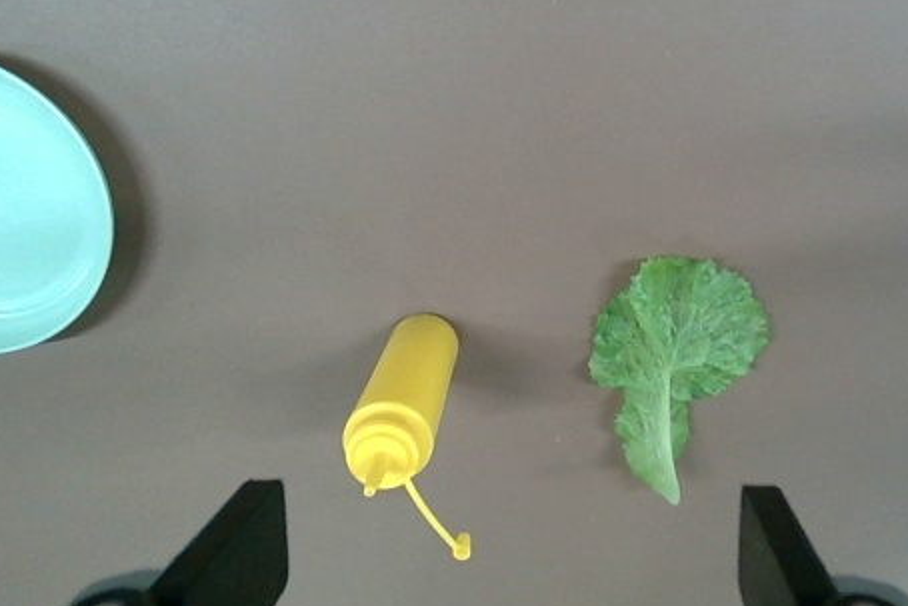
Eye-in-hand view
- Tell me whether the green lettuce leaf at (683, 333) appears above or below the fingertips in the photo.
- Above.
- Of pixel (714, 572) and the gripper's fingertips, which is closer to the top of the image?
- The gripper's fingertips.
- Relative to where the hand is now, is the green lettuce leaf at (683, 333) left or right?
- Right.
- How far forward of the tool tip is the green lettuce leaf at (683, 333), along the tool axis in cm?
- 35.4 centimeters.
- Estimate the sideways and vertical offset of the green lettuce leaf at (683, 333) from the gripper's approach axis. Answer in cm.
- 9.0 centimeters right, 5.7 centimeters down.
